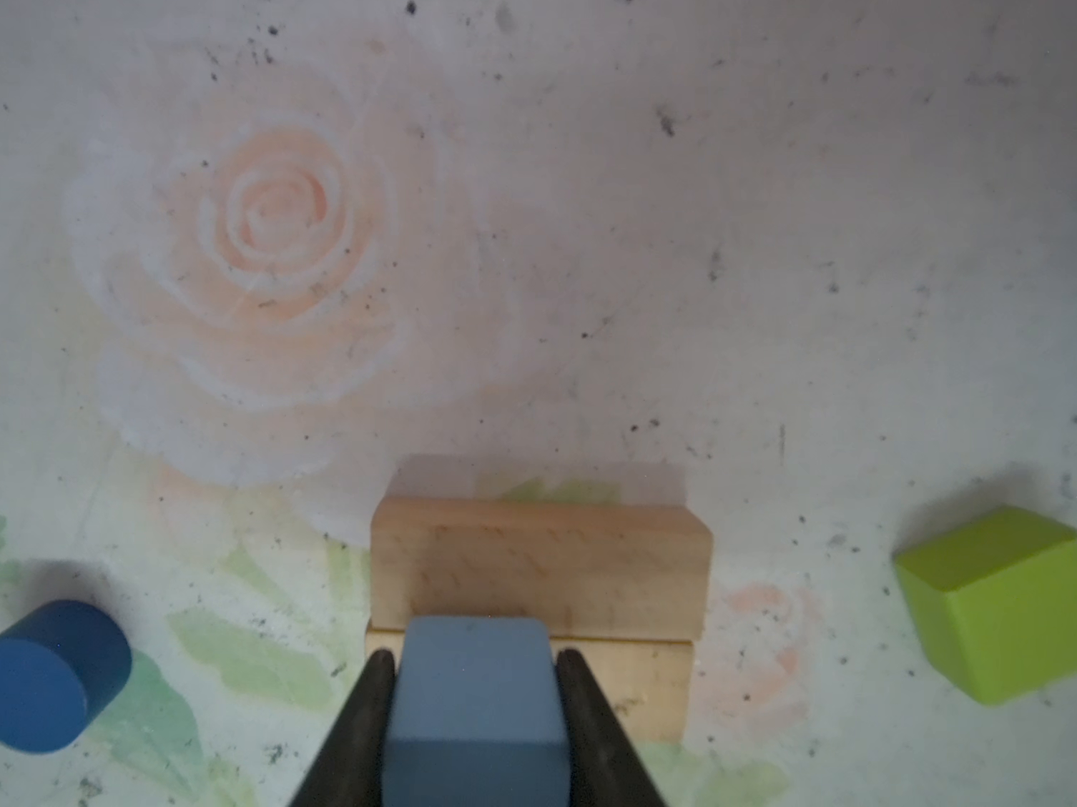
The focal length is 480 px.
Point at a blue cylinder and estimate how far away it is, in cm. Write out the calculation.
Pixel: (43, 677)
Edge pixels: (14, 624), (84, 728)
Span in the image = sqrt((84 - 14)**2 + (728 - 624)**2) = 125 px
True span ~ 2.9 cm
Distance from the camera = focal length * true span / span in the image = 480 * 2.9 / 125 = 11.1 cm
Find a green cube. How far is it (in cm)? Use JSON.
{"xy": [1001, 594], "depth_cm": 10.5}
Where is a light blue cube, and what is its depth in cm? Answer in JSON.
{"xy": [477, 745], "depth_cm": 7.5}
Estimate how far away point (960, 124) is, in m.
0.10
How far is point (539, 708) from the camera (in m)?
0.08
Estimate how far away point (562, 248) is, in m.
0.11
